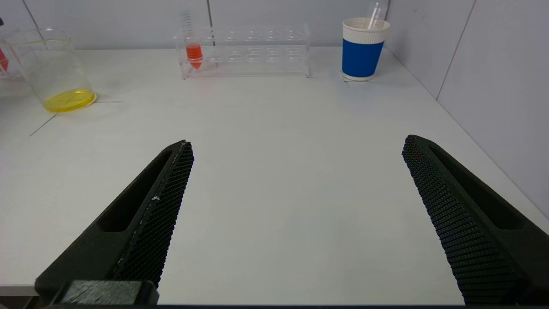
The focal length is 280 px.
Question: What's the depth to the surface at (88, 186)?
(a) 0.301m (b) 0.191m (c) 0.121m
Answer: a

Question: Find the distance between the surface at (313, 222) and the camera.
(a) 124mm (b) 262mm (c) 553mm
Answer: b

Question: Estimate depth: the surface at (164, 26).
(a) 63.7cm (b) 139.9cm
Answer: a

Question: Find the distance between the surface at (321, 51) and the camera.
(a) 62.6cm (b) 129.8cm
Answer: a

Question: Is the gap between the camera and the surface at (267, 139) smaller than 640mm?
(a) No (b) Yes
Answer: b

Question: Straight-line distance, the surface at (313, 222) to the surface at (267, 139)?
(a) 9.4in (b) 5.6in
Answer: b

